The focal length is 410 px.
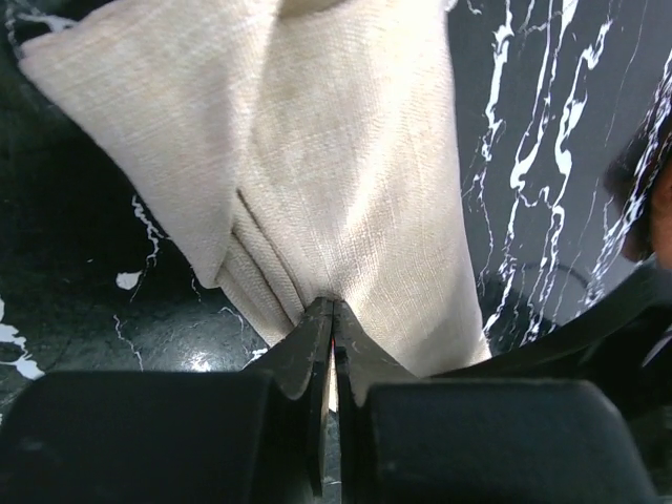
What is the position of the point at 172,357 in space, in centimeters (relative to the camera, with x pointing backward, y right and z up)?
(-12.9, -5.2, -3.2)

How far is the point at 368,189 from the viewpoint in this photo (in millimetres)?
130

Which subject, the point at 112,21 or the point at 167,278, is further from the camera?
the point at 167,278

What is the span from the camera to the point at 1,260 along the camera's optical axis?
3.59 inches

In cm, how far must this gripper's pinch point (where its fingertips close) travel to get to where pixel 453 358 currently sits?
8.9

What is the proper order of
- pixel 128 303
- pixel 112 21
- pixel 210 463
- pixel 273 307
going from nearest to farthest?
pixel 210 463, pixel 112 21, pixel 128 303, pixel 273 307

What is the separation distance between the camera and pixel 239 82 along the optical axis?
9.5cm

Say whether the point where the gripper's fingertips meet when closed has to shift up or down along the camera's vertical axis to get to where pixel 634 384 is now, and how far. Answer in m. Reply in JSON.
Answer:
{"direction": "down", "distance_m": 0.026}

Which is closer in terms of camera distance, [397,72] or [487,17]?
[397,72]

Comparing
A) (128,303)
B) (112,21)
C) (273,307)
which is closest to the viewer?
(112,21)

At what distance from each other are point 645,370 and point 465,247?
0.077 metres

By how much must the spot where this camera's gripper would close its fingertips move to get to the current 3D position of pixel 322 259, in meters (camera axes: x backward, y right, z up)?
(0.018, -0.003, 0.018)

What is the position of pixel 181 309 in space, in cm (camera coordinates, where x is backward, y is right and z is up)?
(-12.4, -4.7, -1.6)

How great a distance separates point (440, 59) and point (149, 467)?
13.7 cm

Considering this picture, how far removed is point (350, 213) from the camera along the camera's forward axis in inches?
5.07

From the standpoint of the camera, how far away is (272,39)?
0.324ft

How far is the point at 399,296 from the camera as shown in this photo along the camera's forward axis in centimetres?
16.2

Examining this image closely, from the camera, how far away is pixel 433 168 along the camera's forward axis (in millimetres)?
145

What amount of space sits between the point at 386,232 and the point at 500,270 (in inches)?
5.02

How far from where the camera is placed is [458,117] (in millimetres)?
165

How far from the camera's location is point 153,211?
104 millimetres

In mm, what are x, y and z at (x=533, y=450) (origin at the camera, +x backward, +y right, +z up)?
(-30, 15, -15)

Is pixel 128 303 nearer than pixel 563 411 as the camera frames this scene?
No

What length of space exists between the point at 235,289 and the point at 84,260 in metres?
0.042

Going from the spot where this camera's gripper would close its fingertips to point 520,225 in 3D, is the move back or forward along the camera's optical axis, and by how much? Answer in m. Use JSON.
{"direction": "forward", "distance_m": 0.085}

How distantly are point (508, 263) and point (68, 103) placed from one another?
0.227 metres

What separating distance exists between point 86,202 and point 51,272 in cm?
1.9
